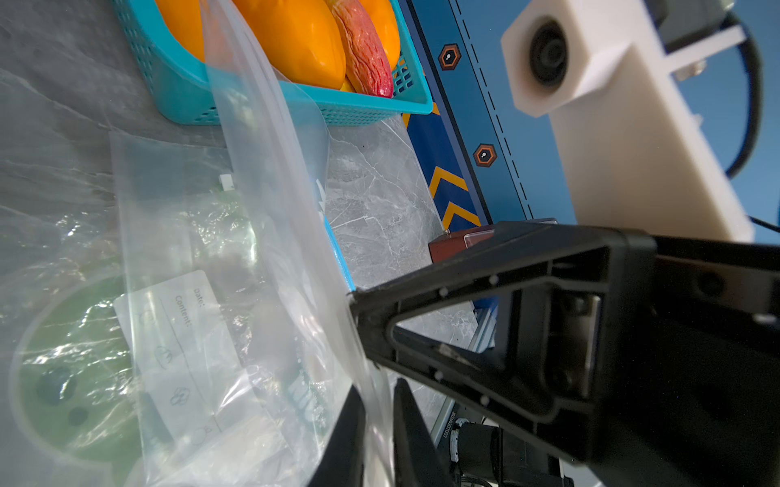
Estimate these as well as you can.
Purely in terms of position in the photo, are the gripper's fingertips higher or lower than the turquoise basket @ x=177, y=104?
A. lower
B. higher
A. lower
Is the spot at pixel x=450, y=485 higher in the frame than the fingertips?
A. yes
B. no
B. no
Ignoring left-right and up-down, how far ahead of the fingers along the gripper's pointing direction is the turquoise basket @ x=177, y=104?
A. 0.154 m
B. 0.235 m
A. 0.154 m
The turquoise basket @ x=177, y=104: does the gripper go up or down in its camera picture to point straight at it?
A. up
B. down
A. up
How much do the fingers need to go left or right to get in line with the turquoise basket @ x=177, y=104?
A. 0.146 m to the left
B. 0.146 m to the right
A. 0.146 m to the left
